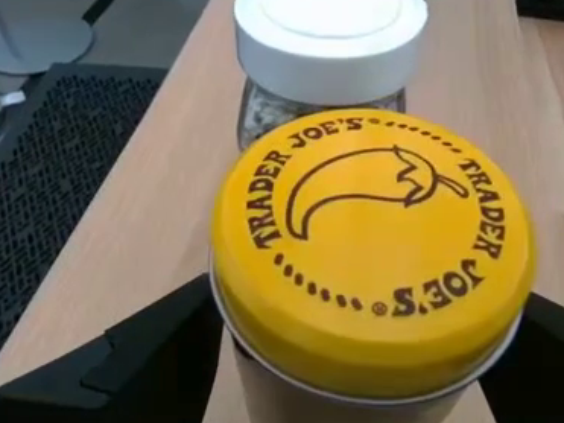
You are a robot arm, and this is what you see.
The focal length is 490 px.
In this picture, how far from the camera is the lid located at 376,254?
The distance from the camera to the lid located at 376,254 is 6.7 centimetres.
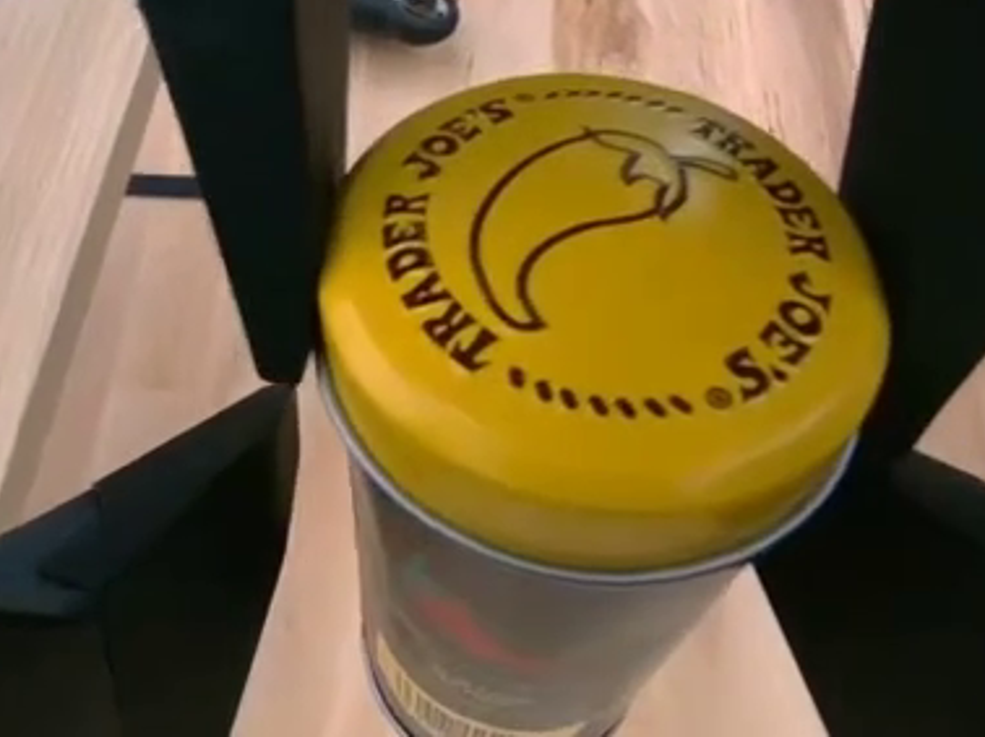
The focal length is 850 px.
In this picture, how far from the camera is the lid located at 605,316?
The distance from the camera to the lid located at 605,316 is 6.3 centimetres.
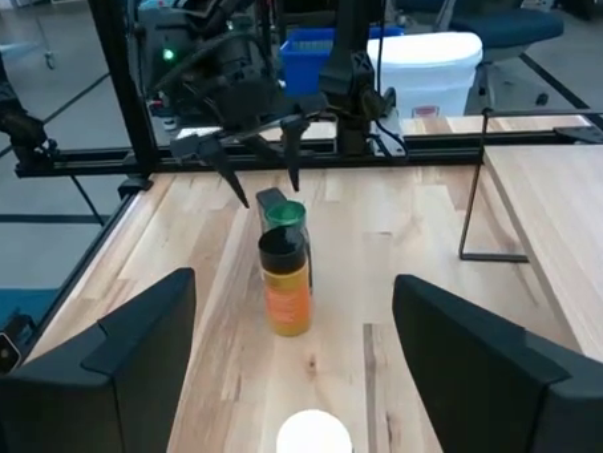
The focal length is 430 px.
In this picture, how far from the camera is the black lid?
The distance from the camera to the black lid is 39.2 centimetres.
